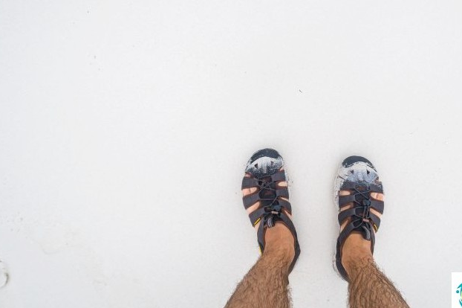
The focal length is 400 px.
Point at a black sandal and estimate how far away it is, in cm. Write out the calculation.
Pixel: (268, 196)
Opposite edges: (259, 151), (289, 271)
Size in the image = sqrt((289 - 259)^2 + (271 - 151)^2) = 124 px
True size: about 28.0 cm
Distance = focal length * true size / size in the image = 400 * 28.0 / 124 = 90.3 cm
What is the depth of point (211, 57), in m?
0.901
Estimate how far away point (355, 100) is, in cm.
90.7
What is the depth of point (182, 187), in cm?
91.4
